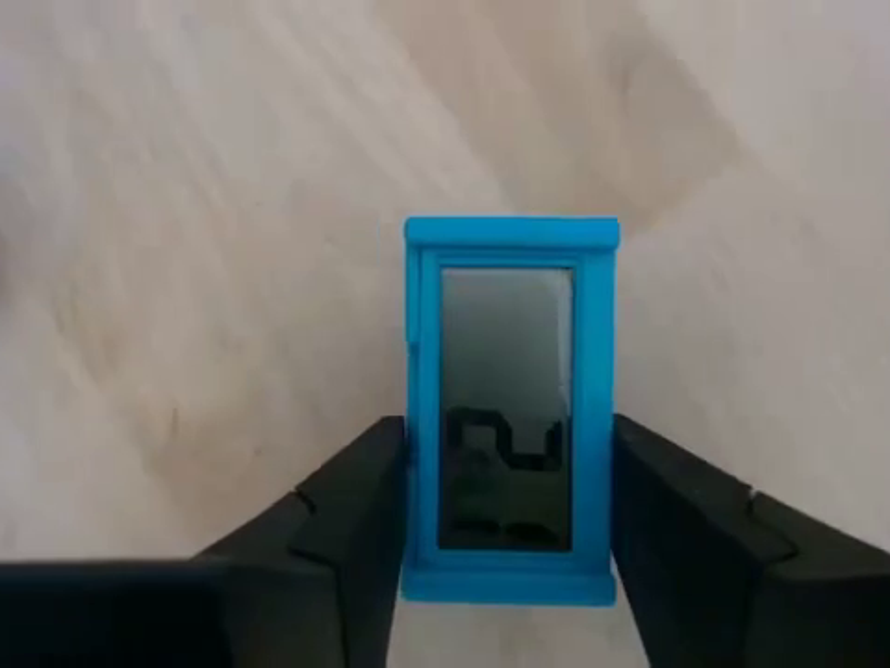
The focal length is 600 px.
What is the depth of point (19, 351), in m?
0.127
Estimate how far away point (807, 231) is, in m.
0.126
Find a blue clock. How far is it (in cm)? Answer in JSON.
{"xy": [510, 277], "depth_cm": 10.3}
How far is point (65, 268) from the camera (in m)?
0.128
